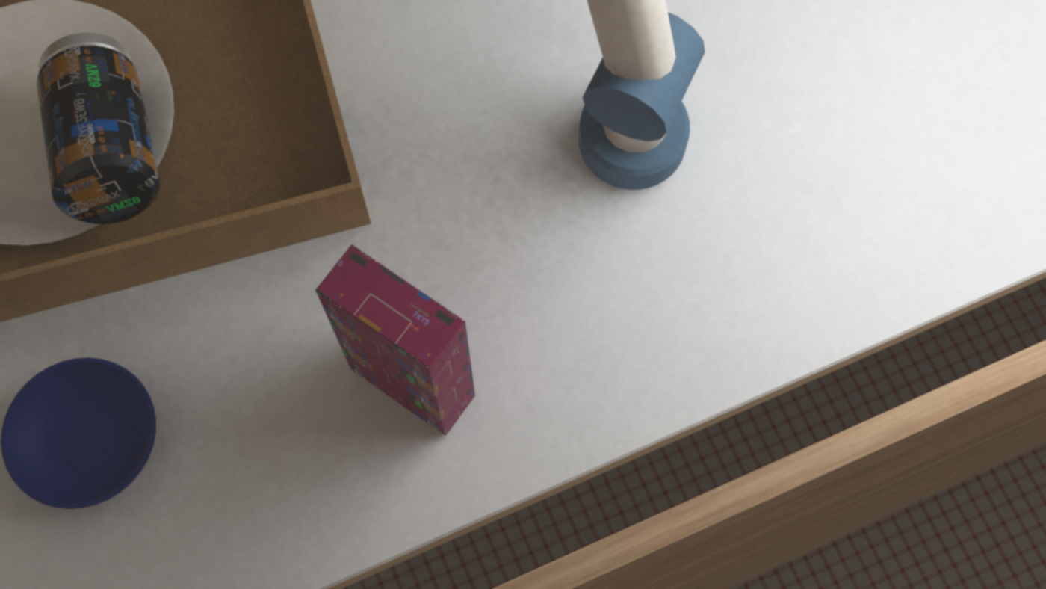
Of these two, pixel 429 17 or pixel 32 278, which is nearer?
pixel 32 278

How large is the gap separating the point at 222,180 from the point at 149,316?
0.411 feet

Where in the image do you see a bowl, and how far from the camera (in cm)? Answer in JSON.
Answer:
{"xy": [78, 433], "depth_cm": 102.1}

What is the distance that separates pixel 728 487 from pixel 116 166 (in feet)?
1.63

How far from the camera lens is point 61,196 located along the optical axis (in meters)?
0.99

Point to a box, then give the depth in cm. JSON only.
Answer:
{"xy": [399, 338], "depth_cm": 85.0}

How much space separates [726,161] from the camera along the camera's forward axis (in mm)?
1099

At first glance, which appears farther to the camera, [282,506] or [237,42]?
[237,42]

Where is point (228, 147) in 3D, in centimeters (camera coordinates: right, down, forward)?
(-24.2, -12.0, 110.0)

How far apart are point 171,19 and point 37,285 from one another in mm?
268

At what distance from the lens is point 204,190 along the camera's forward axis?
108.7 cm

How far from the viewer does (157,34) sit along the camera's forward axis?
1.13 m

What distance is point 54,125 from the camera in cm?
100.5

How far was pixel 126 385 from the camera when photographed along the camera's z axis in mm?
1019

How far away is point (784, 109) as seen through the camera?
43.87 inches

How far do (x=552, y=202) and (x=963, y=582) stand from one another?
98.2 centimetres

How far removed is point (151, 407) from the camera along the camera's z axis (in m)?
1.00

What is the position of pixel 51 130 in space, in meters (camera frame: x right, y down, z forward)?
(-0.354, -0.123, 1.006)

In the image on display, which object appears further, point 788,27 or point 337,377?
point 788,27
